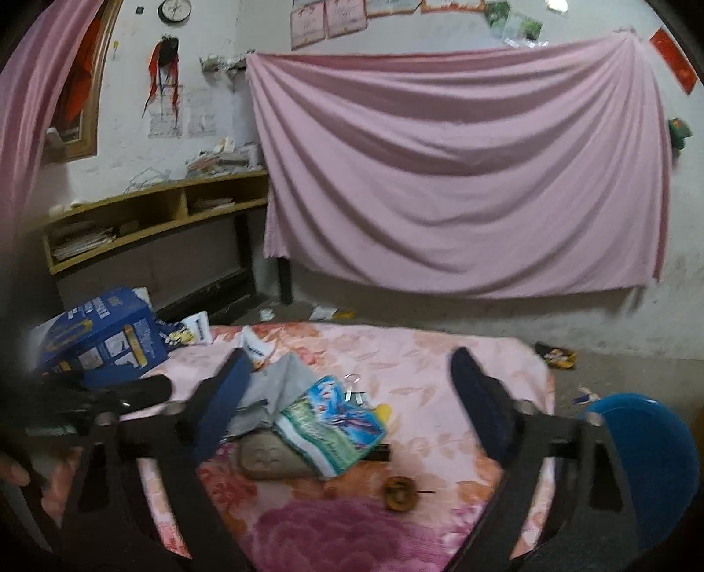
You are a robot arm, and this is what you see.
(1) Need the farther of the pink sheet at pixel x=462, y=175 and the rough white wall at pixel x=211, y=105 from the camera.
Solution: the rough white wall
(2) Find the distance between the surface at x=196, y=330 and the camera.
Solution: 12.3 inches
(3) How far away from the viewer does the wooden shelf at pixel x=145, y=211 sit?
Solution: 32.8 inches
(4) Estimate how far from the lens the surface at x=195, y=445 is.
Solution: 2.4 inches
